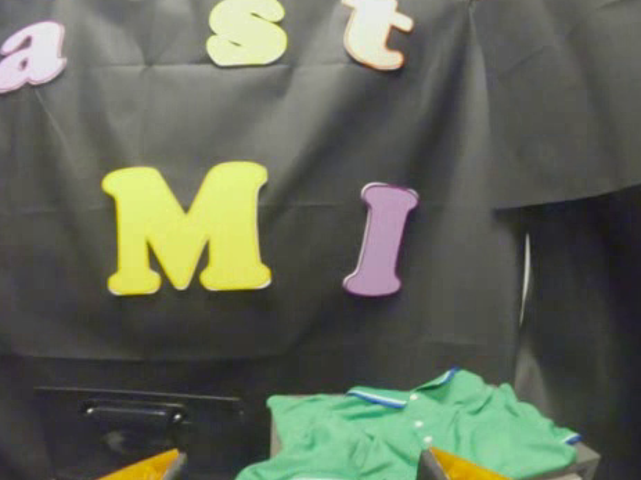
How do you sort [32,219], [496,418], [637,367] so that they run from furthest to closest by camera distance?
[32,219], [637,367], [496,418]

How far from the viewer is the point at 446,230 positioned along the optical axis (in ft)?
3.627

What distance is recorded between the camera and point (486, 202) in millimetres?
1103

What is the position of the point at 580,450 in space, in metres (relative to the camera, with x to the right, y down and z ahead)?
(0.328, 0.288, 0.423)

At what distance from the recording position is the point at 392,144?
1.073 meters

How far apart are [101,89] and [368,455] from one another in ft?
3.278

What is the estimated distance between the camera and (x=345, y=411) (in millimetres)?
543

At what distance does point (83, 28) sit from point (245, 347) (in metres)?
1.002

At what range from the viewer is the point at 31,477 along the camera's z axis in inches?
33.45

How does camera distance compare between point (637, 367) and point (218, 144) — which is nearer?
point (637, 367)

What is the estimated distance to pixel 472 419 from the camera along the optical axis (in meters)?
0.501

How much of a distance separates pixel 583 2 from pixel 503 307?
892 mm

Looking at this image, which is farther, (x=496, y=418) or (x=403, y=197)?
(x=403, y=197)

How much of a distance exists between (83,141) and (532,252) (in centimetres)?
111.7

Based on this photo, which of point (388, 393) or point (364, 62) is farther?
point (364, 62)

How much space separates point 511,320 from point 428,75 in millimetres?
774

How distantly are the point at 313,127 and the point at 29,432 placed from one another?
1133 mm

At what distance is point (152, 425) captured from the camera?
0.630m

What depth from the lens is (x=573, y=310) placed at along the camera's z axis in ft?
2.847

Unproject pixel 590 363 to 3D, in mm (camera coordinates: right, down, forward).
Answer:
(581, 284, 791)

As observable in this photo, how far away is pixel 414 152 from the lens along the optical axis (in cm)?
108.1

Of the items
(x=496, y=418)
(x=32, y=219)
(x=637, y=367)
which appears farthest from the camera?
(x=32, y=219)

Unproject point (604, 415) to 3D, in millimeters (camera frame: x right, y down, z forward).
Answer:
(598, 398, 717)
